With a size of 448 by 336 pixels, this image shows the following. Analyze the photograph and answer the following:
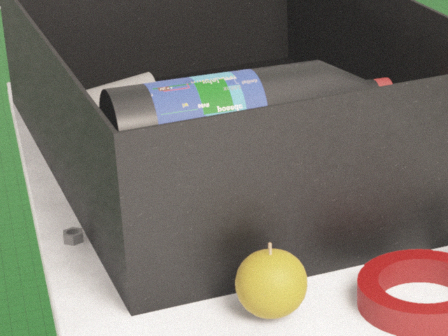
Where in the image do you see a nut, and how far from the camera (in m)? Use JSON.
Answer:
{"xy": [73, 236], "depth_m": 1.080}

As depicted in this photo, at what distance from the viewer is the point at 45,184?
4.014ft

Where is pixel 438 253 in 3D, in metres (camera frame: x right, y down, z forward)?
(0.190, 0.076, 0.983)

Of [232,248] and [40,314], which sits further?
[40,314]

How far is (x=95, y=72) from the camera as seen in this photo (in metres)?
1.498

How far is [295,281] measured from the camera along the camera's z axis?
916mm

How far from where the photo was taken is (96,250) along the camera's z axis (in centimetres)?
106.5

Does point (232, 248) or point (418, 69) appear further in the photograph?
point (418, 69)

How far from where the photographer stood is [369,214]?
100.2 centimetres

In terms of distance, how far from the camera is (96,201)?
1018 millimetres

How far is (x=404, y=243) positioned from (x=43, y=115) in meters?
0.441

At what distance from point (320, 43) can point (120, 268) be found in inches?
23.90

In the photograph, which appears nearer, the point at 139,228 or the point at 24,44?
the point at 139,228

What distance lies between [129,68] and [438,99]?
62.4 centimetres

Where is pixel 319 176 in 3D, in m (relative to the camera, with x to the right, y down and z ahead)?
(0.084, 0.007, 0.969)

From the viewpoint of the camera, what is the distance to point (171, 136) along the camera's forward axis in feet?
2.974

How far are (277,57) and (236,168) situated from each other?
0.667 m

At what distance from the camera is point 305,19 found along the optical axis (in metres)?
1.503
